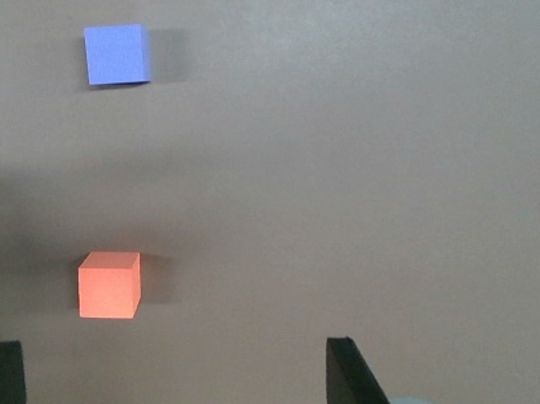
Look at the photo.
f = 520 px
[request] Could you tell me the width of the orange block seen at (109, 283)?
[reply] 7.3 cm
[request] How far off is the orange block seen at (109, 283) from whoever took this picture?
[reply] 58.1 cm
